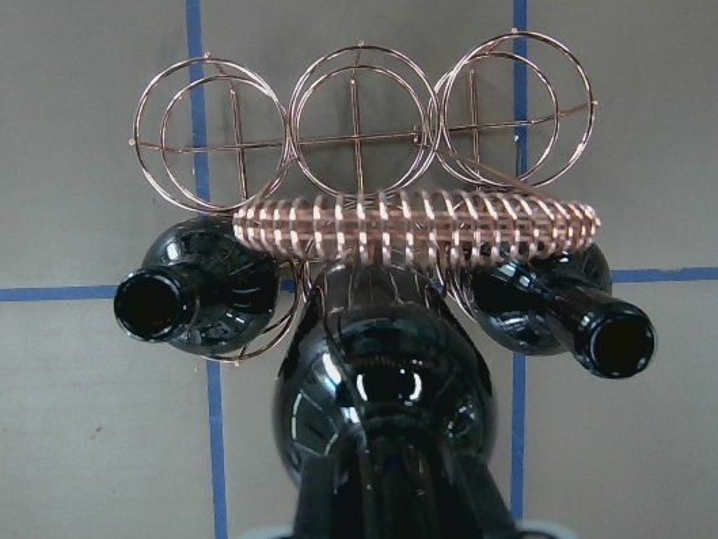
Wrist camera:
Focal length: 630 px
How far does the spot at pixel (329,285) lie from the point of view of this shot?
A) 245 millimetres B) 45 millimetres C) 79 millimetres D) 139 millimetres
A
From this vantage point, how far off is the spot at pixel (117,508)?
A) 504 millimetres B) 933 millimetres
A
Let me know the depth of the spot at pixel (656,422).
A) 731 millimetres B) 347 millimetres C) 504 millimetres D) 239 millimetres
C
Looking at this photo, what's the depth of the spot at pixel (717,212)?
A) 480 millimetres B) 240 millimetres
A
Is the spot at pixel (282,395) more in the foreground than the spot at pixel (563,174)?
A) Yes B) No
A
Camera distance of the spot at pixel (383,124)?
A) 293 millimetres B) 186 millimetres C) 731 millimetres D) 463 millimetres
D
